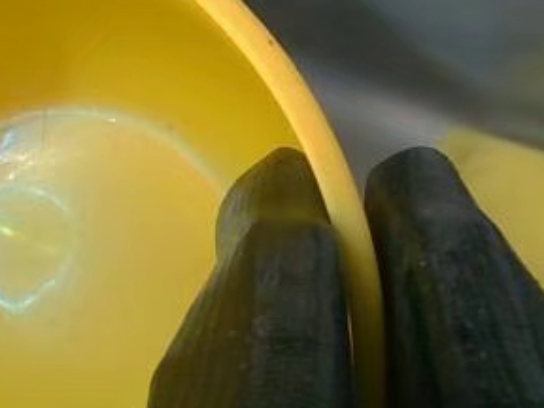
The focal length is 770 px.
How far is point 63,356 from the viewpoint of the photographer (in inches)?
5.57

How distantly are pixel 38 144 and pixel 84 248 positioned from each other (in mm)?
23

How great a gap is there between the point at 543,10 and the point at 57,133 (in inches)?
7.64

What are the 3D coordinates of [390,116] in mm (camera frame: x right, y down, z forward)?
(54, -40, 345)

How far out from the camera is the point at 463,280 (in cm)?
6.7

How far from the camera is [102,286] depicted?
140 mm

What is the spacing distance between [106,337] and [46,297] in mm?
15

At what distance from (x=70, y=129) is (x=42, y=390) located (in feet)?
0.16

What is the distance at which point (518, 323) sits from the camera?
0.210ft

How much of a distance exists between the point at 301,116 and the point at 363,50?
28.0 cm

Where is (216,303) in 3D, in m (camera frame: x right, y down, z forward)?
(-0.005, 0.009, 0.068)

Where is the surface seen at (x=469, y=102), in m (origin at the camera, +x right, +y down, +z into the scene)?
(0.085, -0.044, 0.323)

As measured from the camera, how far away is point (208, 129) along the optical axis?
0.13 meters

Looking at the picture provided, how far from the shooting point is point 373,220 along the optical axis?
8.1cm

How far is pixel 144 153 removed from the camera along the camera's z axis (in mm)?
140

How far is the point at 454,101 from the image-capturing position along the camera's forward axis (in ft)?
1.07

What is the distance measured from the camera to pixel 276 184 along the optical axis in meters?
0.08

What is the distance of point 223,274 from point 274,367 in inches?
0.51
